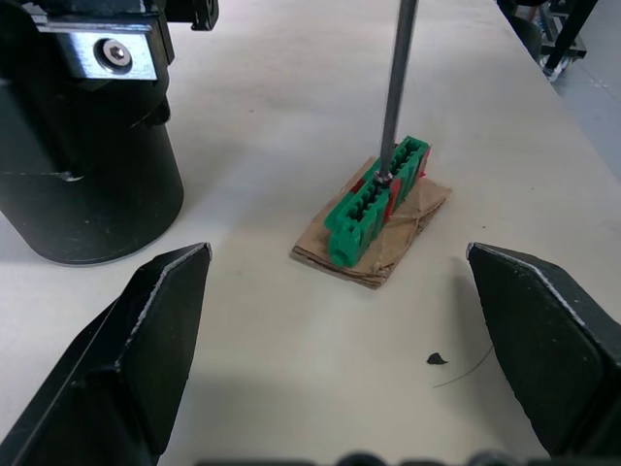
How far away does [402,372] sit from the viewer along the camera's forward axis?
0.088m

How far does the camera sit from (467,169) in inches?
5.34

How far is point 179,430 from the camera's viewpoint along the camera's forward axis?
0.075 metres

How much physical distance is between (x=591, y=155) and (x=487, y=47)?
9.8 cm

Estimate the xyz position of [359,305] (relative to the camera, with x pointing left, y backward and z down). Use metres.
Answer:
(-0.013, -0.099, 0.019)

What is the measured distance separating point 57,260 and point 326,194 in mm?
80

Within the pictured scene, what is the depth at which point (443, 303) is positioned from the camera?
3.97 inches

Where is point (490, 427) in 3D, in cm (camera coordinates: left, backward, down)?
(-3.8, -7.9, 4.2)

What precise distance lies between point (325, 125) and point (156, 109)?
0.072 meters

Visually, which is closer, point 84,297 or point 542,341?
point 542,341

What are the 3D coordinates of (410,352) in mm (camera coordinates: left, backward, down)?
(-24, -91, 29)

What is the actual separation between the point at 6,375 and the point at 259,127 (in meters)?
0.107

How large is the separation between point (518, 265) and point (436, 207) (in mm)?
44

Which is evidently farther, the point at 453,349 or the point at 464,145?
the point at 464,145

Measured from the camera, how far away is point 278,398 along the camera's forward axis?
0.082 m

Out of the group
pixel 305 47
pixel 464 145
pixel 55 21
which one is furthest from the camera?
pixel 305 47

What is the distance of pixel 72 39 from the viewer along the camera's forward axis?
0.063 meters

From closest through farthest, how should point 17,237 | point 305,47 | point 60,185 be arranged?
point 60,185 < point 17,237 < point 305,47

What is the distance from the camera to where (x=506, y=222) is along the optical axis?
0.120 m

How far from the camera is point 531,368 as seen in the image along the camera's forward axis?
72 millimetres

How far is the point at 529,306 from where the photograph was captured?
2.88 inches
